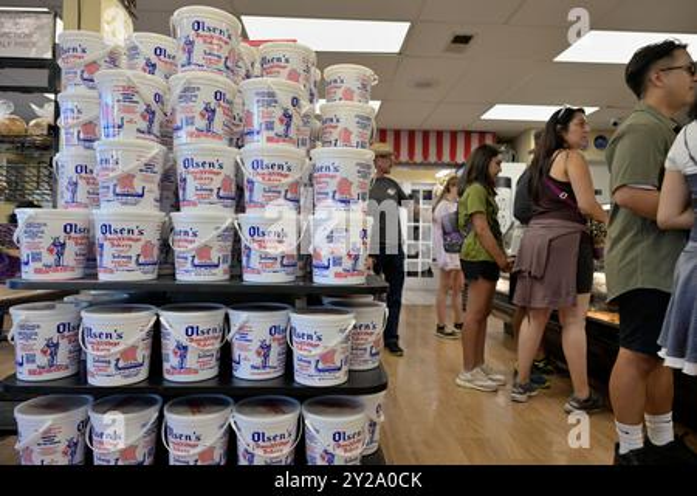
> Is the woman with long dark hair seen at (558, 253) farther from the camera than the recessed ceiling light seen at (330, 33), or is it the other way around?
recessed ceiling light
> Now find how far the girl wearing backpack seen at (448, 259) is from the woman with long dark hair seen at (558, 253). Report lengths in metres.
2.04
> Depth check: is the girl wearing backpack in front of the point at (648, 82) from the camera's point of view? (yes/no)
No.
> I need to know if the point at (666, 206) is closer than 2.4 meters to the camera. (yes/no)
Yes.
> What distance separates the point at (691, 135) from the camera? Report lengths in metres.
1.74
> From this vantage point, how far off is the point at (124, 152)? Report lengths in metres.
1.72
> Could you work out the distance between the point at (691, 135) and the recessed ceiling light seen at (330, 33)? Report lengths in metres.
3.23
